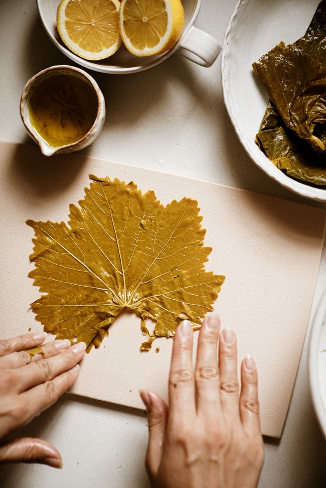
What's the minimum gripper opening that fits around the mug handle in centimetres? A rough figure will do.
Answer:
Around 2 cm
Would a ruler show the small ceramic pitcher as wider than 10 cm?
Answer:
No
7.8 cm of clearance, enough for the wrinkled brined leaf at (122, 264)?
Answer:
No
How much distance separates the camera from the mug handle in centimetres? A rough figure will do.
Answer:
Around 38 cm
